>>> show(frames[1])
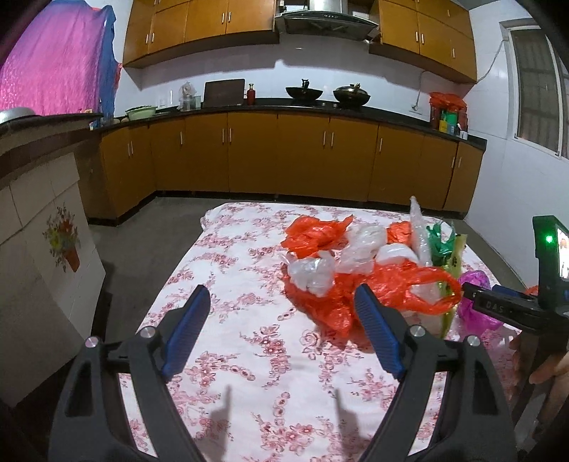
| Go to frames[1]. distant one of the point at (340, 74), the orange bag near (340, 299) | point at (340, 74) |
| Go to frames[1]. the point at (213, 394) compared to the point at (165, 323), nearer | point at (165, 323) |
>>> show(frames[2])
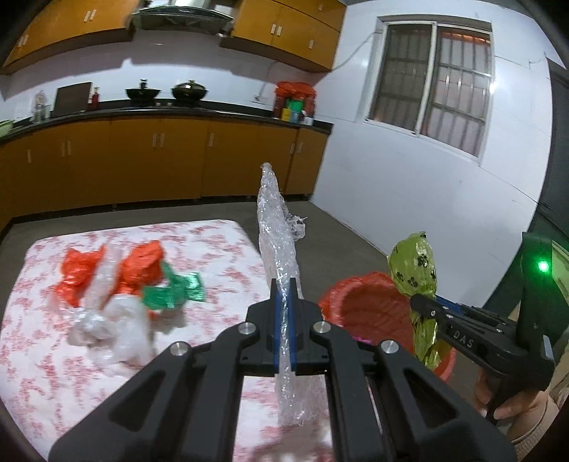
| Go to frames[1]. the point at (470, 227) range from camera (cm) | 153 |
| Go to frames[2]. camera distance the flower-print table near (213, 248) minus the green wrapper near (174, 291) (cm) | 17 |
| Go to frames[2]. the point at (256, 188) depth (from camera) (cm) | 190 |
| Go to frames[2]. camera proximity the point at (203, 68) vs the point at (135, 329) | point at (135, 329) |
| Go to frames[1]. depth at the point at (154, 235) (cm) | 126 |
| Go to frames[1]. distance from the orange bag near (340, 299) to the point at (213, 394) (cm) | 15 |
